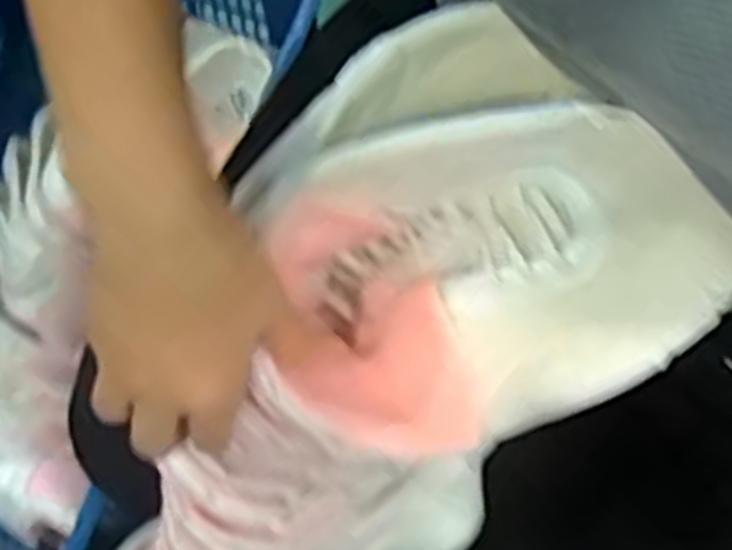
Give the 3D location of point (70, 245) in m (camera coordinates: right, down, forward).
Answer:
(-0.307, -0.030, 1.043)

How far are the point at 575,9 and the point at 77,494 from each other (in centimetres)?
77.3

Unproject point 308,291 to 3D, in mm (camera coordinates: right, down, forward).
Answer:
(-30, 9, 528)

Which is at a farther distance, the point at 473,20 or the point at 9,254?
the point at 9,254

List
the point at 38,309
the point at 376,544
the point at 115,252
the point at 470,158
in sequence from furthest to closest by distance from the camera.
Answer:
the point at 38,309 → the point at 376,544 → the point at 470,158 → the point at 115,252

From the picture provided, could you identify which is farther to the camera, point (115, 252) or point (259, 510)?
point (259, 510)

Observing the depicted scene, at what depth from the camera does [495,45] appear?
0.42 metres

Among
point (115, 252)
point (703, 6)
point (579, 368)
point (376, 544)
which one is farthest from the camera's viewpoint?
point (376, 544)

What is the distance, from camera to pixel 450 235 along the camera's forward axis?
468 millimetres

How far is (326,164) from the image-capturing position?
399mm

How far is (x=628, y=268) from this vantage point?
16.89 inches

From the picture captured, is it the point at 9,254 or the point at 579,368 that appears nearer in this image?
the point at 579,368

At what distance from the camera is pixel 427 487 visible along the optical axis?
49.5cm

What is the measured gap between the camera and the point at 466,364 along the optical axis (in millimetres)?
460

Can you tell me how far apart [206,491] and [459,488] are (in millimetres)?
128

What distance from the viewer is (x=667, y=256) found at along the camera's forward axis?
0.42 m

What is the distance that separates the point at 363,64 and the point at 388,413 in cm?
15.4

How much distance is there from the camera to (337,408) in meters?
0.45

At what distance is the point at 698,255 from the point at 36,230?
2.555 ft

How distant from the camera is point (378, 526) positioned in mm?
489

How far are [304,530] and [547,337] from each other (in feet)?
0.52

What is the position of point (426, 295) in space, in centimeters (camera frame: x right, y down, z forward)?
(2.8, 1.0, 48.1)
